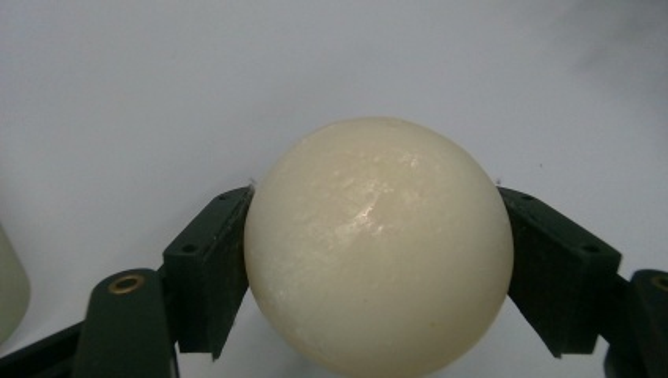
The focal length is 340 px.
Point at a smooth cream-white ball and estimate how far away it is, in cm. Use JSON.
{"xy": [378, 241], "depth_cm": 7.1}
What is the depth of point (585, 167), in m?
0.177
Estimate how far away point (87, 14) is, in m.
0.229
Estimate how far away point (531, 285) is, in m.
0.079
